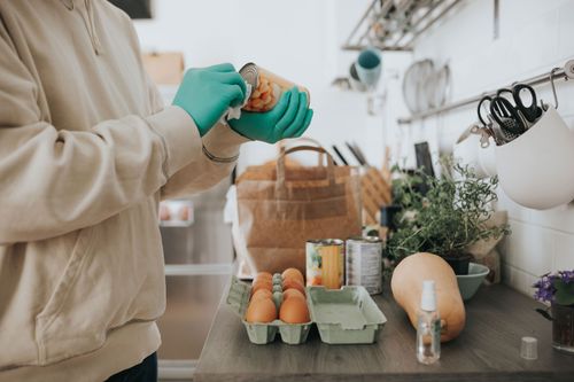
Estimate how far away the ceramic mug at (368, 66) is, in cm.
195.7
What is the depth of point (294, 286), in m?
1.07
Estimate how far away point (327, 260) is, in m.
1.15
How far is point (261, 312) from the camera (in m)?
0.88
